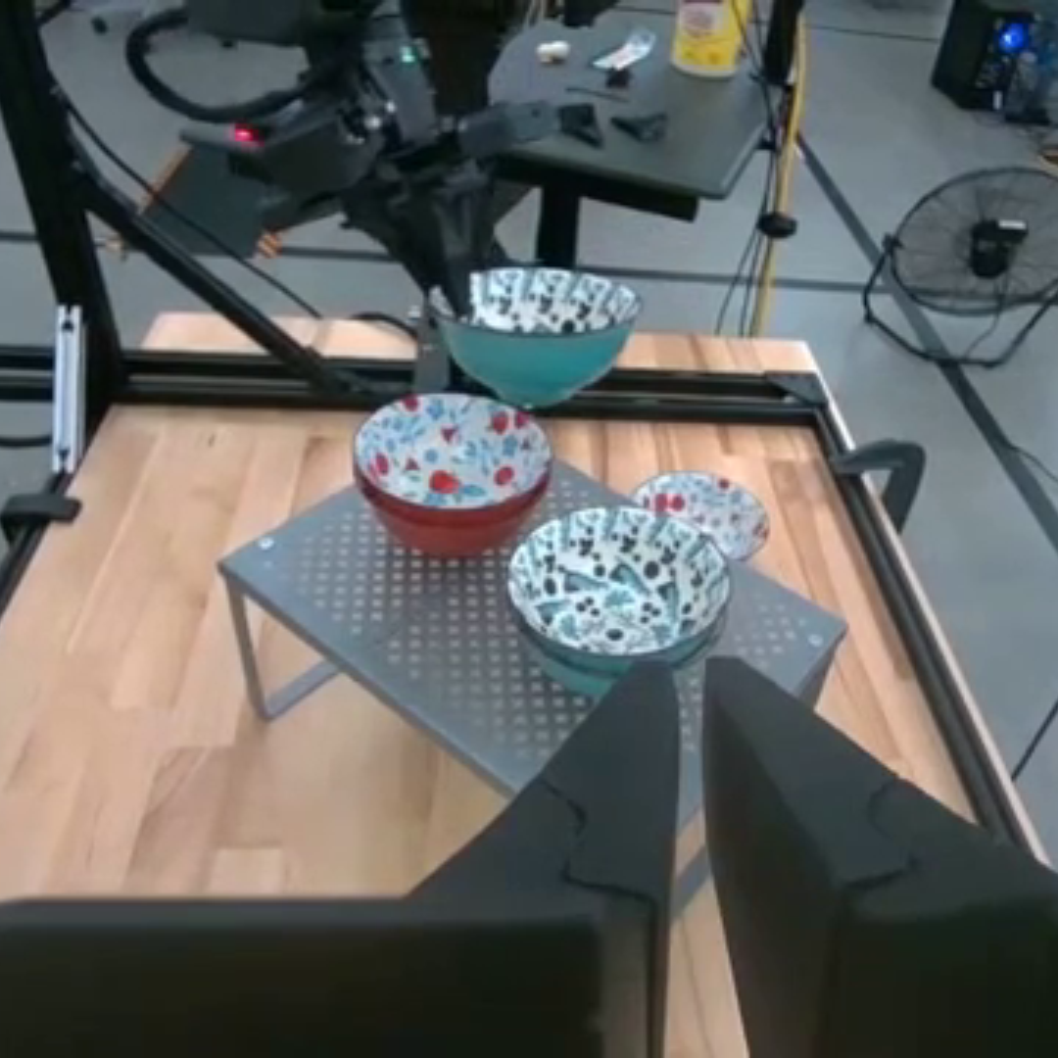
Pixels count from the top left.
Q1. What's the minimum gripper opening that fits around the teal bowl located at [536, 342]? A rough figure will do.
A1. Somewhere near 111 millimetres.

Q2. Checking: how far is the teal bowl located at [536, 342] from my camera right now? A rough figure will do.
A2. 555 millimetres from the camera.

